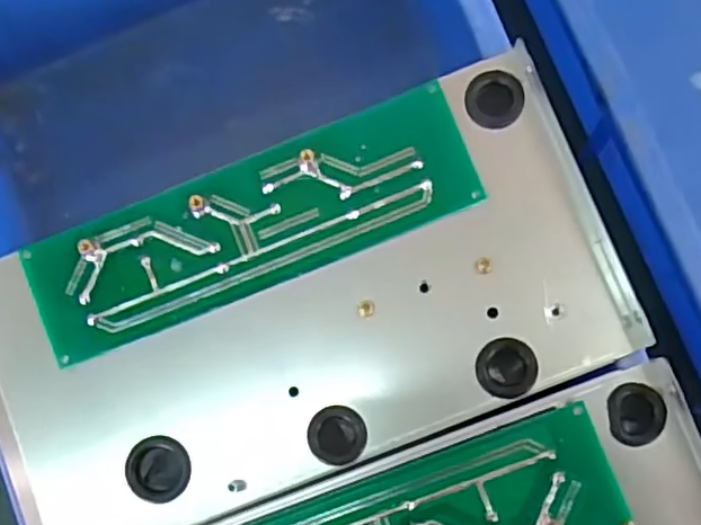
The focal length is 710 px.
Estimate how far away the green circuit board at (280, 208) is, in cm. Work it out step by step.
Opposite edges: (39, 313), (464, 140)
Real span: about 20.7 cm
Span in pixels = sqrt((464 - 39)^2 + (313 - 140)^2) = 459 px
Depth = focal length * real span / span in pixels = 710 * 20.7 / 459 = 32.0 cm
